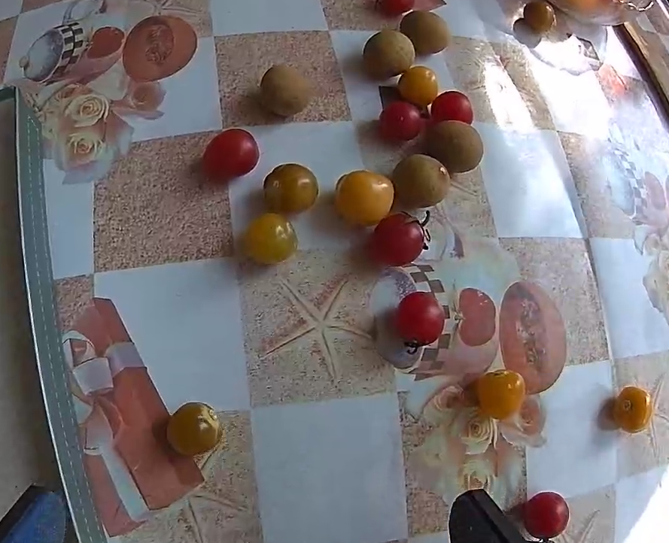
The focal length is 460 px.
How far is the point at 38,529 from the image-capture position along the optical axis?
7.4 centimetres

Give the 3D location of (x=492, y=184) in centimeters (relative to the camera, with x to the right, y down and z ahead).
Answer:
(8.2, -4.7, 23.0)

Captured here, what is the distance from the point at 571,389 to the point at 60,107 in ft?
0.99

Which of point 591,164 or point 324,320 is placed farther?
point 591,164

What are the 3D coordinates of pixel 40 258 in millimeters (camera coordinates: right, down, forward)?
(-123, -10, 169)

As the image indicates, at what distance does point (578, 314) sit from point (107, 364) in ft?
0.75

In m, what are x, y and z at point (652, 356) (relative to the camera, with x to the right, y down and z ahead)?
(0.189, 0.038, 0.224)

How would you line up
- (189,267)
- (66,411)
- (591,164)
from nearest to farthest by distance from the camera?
(66,411), (189,267), (591,164)

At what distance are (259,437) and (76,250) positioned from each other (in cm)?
11.8

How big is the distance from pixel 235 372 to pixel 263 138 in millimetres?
111

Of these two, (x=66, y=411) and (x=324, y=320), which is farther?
(x=324, y=320)

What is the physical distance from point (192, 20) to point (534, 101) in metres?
0.20

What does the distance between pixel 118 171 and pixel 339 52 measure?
0.437 feet

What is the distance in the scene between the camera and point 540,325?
21.5 centimetres

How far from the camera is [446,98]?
220mm

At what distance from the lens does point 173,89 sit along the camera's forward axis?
218 mm

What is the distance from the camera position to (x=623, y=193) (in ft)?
0.81

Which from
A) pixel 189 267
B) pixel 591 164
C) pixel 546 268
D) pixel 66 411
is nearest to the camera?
pixel 66 411

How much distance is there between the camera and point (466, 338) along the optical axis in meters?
0.21

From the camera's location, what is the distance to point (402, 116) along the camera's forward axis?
0.696 feet

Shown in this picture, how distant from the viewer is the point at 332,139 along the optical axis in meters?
0.22

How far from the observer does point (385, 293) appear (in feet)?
0.67

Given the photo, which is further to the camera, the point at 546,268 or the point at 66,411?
the point at 546,268
